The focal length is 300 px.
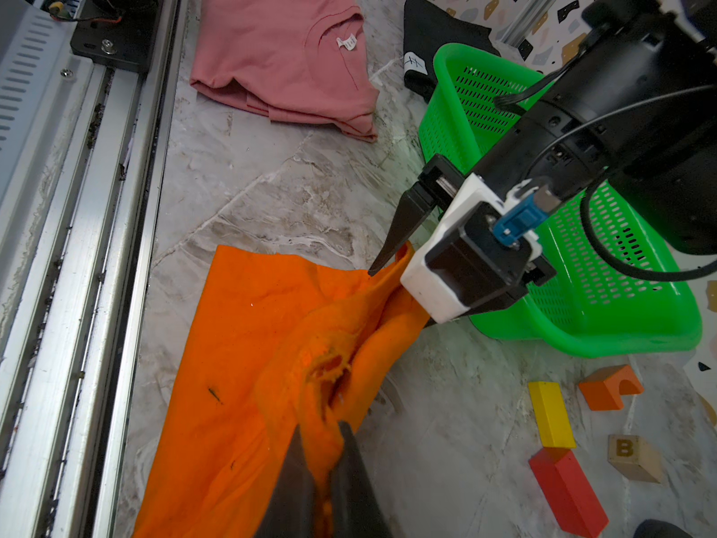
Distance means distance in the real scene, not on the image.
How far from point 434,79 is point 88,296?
0.546 metres

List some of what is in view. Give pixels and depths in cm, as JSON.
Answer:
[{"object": "orange arch", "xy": [610, 386], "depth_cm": 37.1}]

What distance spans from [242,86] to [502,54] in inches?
25.26

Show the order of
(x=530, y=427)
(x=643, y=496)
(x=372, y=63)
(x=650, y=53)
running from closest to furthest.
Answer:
1. (x=650, y=53)
2. (x=530, y=427)
3. (x=643, y=496)
4. (x=372, y=63)

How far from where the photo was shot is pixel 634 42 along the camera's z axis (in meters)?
0.173

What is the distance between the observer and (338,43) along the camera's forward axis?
0.437m

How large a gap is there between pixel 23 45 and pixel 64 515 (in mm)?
389

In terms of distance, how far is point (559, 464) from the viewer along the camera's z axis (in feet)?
0.985

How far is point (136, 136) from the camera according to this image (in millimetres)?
275

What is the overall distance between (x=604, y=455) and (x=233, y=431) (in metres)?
0.403

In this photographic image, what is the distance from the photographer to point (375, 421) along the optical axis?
10.59 inches

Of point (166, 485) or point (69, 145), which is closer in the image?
point (166, 485)

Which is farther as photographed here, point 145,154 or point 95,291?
point 145,154

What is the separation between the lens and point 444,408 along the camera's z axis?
0.304 metres

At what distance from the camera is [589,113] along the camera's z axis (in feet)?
0.589

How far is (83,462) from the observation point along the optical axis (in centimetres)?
17.5

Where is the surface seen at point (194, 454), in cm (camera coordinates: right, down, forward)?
(-10.7, 11.2, 18.4)

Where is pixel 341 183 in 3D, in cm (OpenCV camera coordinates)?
(-2.2, -9.6, 36.4)
